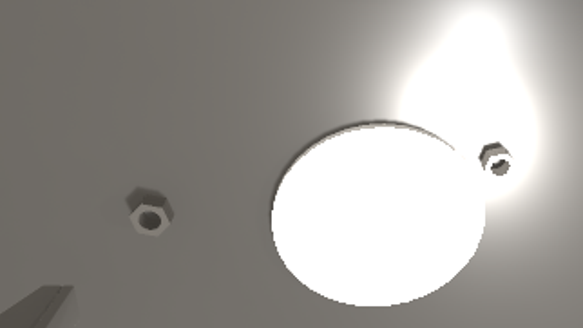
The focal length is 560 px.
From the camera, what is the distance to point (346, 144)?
9.76 inches

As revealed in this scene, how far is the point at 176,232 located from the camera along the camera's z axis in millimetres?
280

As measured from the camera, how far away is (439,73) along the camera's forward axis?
234mm

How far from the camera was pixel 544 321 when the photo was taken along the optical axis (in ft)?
0.982

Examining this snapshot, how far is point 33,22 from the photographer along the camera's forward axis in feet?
0.762

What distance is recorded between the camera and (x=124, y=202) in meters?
0.273

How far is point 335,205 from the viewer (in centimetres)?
26.4

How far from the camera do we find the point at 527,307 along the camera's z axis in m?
0.295

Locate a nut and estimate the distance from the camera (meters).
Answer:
(502, 169), 0.252 meters

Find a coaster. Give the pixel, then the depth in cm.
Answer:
(377,214), 26.5 cm
